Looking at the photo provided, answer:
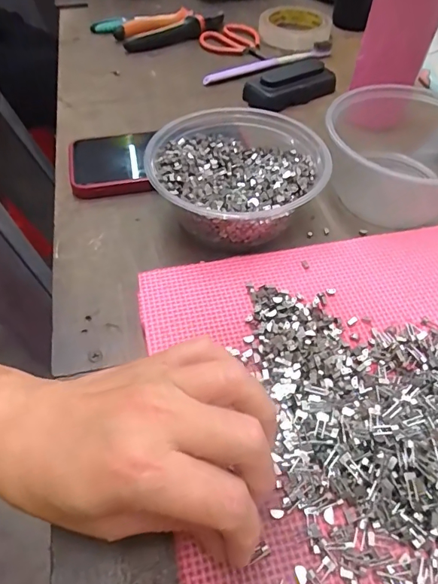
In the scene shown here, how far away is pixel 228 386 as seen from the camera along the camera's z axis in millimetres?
187

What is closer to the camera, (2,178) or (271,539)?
(271,539)

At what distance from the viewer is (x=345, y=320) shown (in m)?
0.28

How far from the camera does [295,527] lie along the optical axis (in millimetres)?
210

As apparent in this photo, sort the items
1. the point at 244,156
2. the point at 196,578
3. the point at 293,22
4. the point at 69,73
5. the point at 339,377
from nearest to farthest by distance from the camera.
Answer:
the point at 196,578 < the point at 339,377 < the point at 244,156 < the point at 69,73 < the point at 293,22

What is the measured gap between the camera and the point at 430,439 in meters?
0.22

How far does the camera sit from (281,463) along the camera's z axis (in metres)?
0.23

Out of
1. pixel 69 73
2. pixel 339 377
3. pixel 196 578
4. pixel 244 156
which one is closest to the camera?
pixel 196 578

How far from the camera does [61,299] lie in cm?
31.2

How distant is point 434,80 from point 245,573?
0.55 metres

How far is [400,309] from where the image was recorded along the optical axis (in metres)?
0.29

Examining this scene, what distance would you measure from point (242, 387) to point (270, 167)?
0.22 meters

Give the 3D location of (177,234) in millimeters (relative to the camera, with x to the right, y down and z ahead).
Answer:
(-35, -48, 358)

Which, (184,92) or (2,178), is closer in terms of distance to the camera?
(184,92)

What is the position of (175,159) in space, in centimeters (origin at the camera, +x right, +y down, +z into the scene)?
(-3.4, -10.3, 33.6)

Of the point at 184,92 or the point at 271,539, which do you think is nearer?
the point at 271,539

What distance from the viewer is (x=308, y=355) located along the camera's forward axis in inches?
10.19

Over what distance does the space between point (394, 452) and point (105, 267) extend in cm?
23.5

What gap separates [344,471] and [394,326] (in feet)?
0.35

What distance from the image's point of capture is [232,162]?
0.37 metres

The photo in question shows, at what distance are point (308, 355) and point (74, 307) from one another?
167 mm

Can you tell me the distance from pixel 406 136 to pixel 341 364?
301 millimetres

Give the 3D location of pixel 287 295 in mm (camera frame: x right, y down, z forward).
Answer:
(46, 2, 291)
